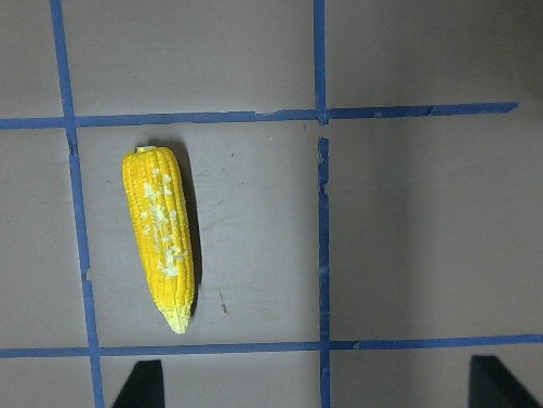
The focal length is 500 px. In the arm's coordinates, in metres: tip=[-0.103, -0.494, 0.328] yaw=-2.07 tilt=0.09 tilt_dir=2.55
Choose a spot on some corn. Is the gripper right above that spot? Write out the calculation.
Corn: pixel (161, 236)
Going straight down, the gripper lands at: (288, 182)
Error right in the image ≈ -0.118 m
Error up in the image ≈ -0.043 m
Image right, in the arm's axes = (cos(yaw), sin(yaw)) = (cos(-2.07), sin(-2.07)) = (-0.479, -0.878)
Image up, in the arm's axes = (-sin(yaw), cos(yaw)) = (0.878, -0.479)
Move = error right × image right + error up × image up = -0.118 × (-0.479, -0.878) + (-0.043) × (0.878, -0.479) = (0.019, 0.124) m
Target = tip + move = (-0.103, -0.494) + (0.019, 0.124) = (-0.084, -0.370) m
Length of the move = √(0.019² + 0.124²) = 0.125 m
Lined up (within 0.02 m)? 0.125 ≥ 0.02, so no
